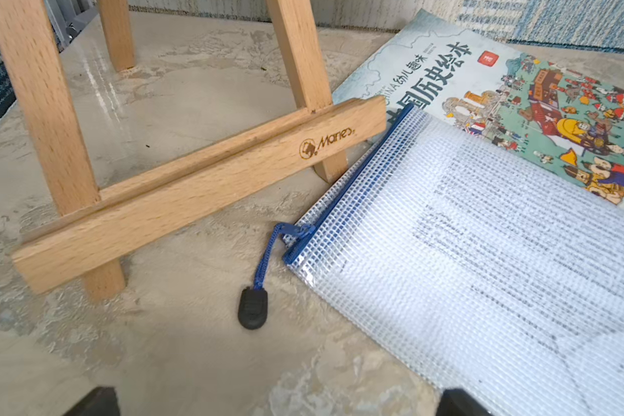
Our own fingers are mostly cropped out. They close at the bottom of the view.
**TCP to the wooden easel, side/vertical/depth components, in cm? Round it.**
7 centimetres left / 3 centimetres up / 6 centimetres forward

